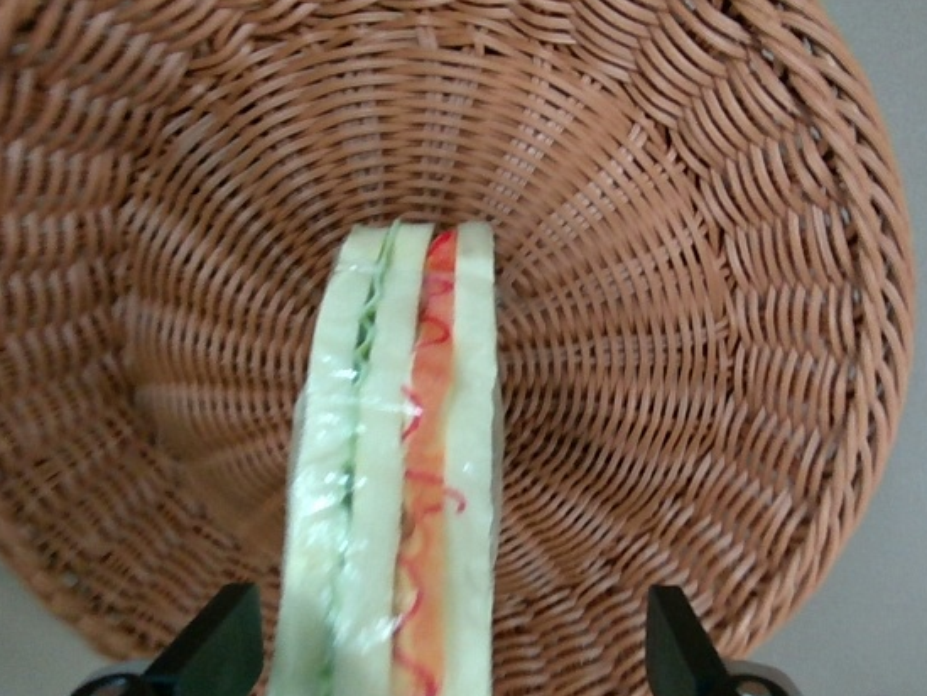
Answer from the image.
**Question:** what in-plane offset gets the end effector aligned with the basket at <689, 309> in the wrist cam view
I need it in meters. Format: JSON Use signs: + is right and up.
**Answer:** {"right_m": 0.075, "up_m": 0.067}

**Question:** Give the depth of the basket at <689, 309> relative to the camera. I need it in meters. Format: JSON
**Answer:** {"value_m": 0.225}

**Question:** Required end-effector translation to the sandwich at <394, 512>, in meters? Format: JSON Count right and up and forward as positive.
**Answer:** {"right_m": -0.016, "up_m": 0.022, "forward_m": 0.000}

